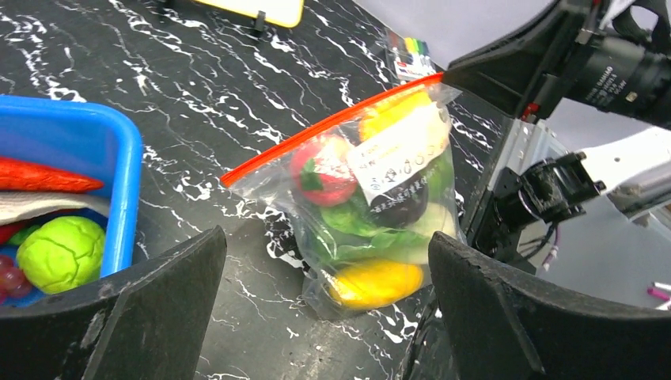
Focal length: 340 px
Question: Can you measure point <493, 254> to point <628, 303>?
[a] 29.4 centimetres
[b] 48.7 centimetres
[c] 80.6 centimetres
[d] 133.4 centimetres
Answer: a

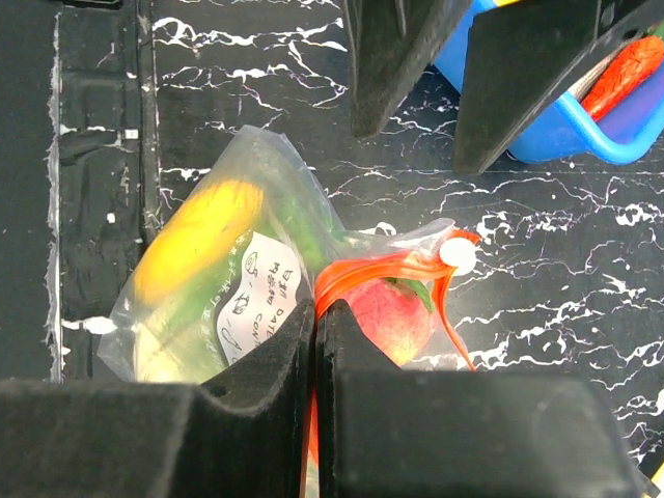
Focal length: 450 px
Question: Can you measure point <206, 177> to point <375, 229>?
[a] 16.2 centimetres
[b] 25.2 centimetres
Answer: a

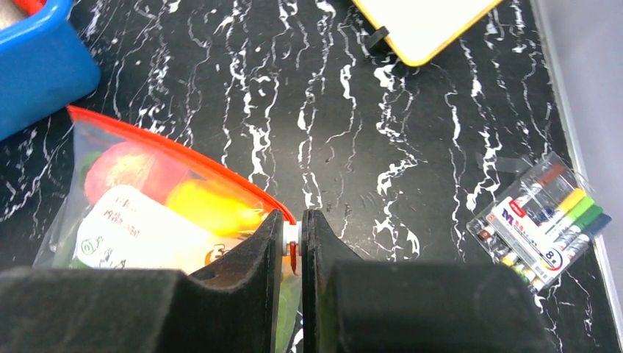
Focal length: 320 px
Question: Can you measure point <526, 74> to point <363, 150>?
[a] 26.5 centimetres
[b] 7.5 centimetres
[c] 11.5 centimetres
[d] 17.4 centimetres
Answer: a

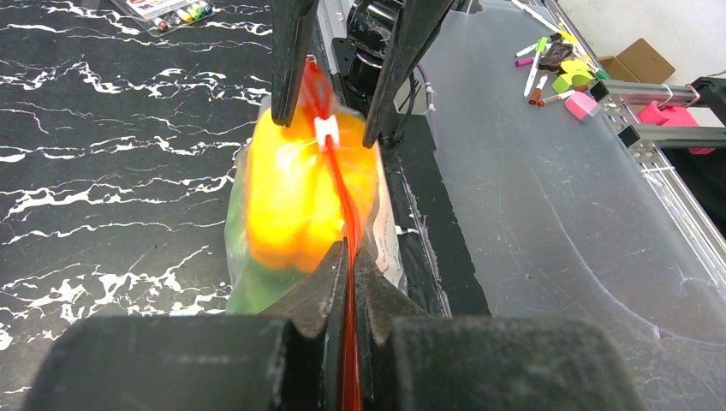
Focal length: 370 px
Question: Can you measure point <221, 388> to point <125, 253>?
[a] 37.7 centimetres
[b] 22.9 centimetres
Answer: a

